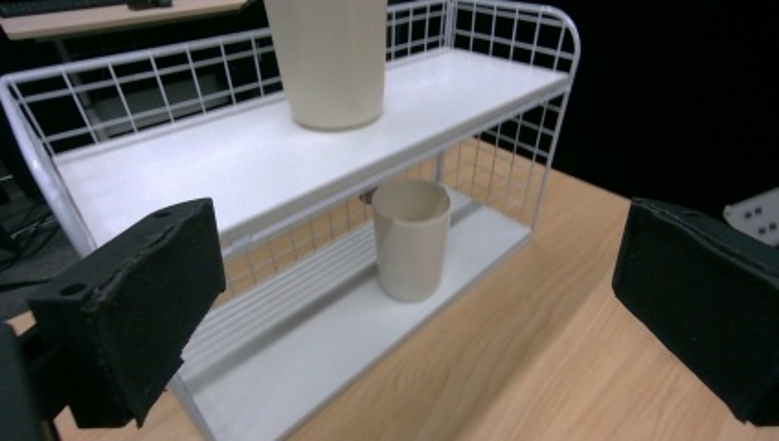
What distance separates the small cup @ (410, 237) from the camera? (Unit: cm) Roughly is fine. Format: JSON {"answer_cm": 33}
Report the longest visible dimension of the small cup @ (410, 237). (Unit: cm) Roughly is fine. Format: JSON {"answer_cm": 12}
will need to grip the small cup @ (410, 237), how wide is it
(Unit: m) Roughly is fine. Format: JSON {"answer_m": 0.06}
